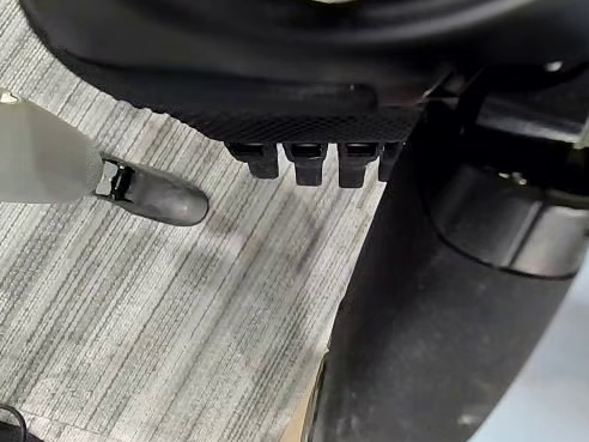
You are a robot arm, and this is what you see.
How far from the camera would you say the point at column 188, row 395 is? Tell me briefly. About 56.1 cm from the camera.
camera to the point at column 212, row 120 distance pls
Tell me briefly. About 9.1 cm.
What depth does the camera see the point at column 206, row 215 at? Tell me briefly. 54.9 cm, roughly.
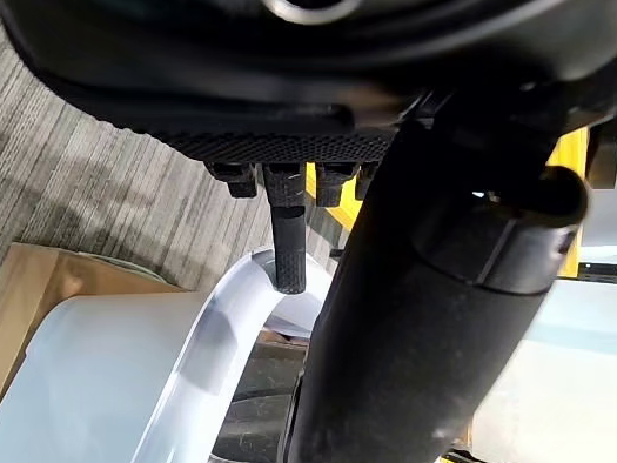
How far from the camera would you say the point at column 208, row 383 is? Tell me briefly. About 17.3 cm from the camera.
camera to the point at column 274, row 217 distance pls
Tell me briefly. About 16.6 cm.
What depth does the camera see the point at column 40, row 213 at? Tell me briefly. 48.7 cm, roughly.
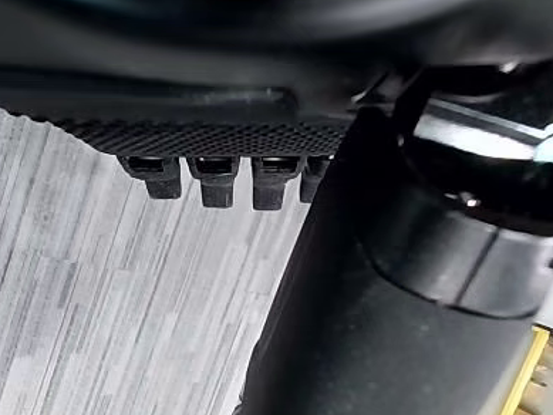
How far from the camera would you say the point at column 398, row 216 is? Tell me briefly. About 6.0 cm from the camera.
camera to the point at column 316, row 111 distance pls
Tell me briefly. About 6.5 cm.
What depth does the camera see the point at column 37, row 283 at? Tell me briefly. 68.5 cm, roughly.
